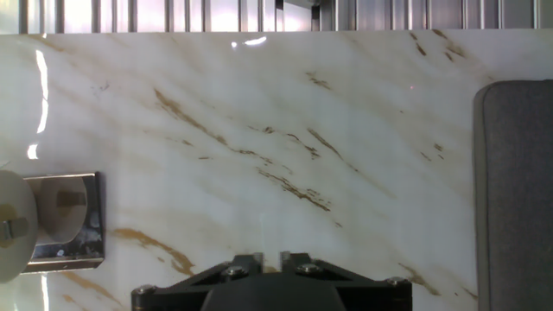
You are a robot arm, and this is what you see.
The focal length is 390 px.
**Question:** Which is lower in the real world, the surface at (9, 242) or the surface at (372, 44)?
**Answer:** surface at (372, 44)

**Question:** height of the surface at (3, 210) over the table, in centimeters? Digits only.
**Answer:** 6.4

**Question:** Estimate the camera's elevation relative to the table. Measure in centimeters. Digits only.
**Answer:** 42.7

